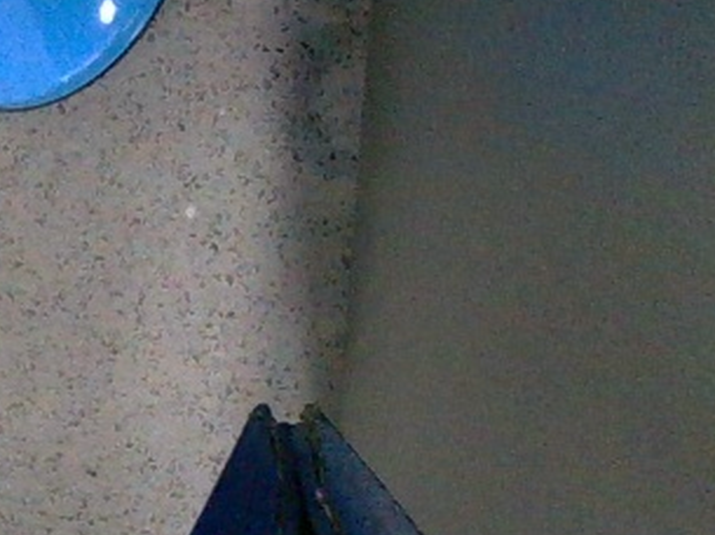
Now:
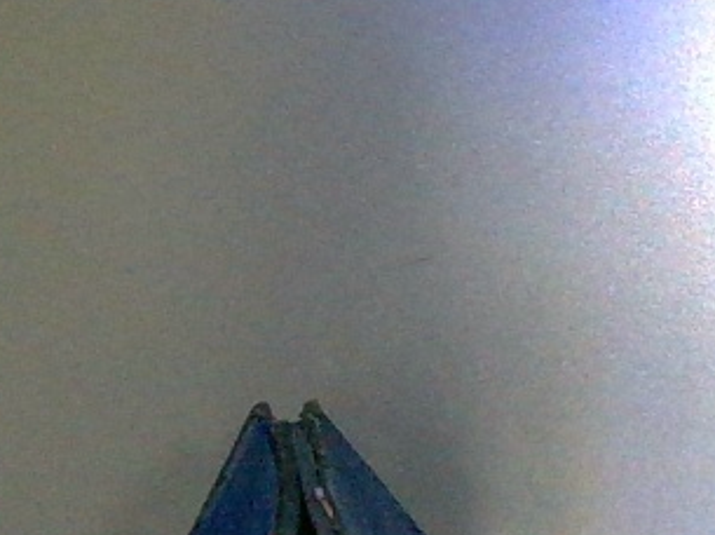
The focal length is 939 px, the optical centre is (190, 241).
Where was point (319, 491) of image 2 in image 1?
on the gripper
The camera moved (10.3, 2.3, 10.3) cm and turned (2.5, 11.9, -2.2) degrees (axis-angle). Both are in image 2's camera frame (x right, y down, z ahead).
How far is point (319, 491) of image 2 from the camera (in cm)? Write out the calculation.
In image 1: it moves with the camera, so can't triangulate
Depth ~ 8.3 cm
